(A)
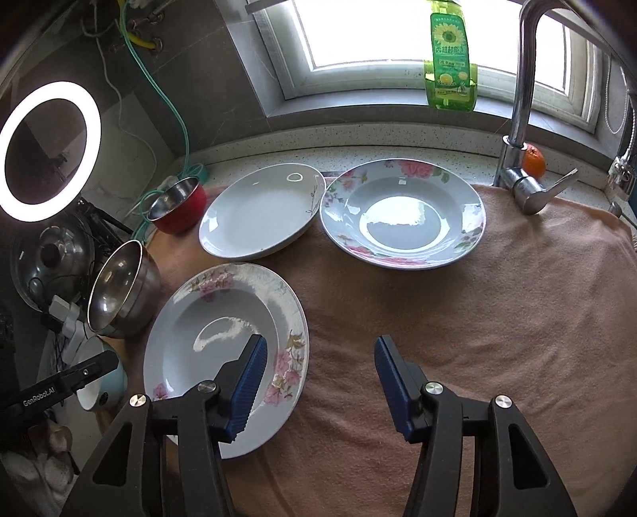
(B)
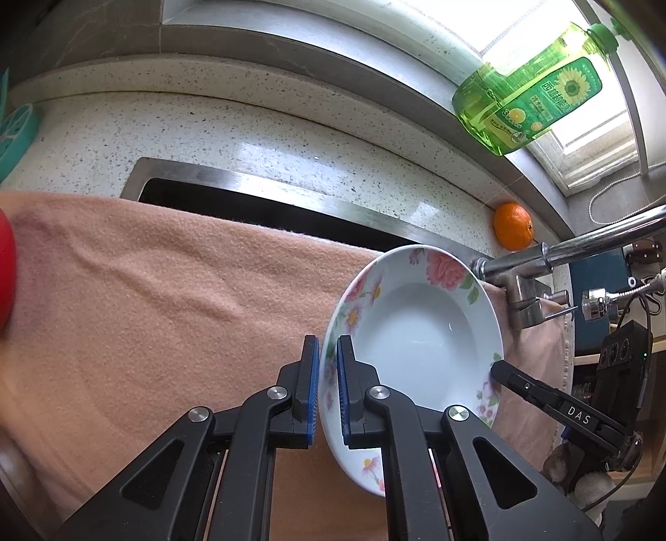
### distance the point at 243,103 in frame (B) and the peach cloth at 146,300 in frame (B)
222 millimetres

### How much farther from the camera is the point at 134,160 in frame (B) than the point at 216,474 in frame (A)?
122 millimetres

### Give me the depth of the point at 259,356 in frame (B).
142 millimetres

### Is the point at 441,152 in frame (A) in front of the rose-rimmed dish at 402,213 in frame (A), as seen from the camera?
no

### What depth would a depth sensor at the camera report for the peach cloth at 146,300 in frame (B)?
123 millimetres

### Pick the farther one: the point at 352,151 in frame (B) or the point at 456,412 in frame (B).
the point at 352,151 in frame (B)

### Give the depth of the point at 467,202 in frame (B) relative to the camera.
321 millimetres

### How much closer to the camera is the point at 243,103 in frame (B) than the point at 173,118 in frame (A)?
242 millimetres

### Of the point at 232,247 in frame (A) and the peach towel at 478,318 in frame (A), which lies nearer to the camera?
the peach towel at 478,318 in frame (A)

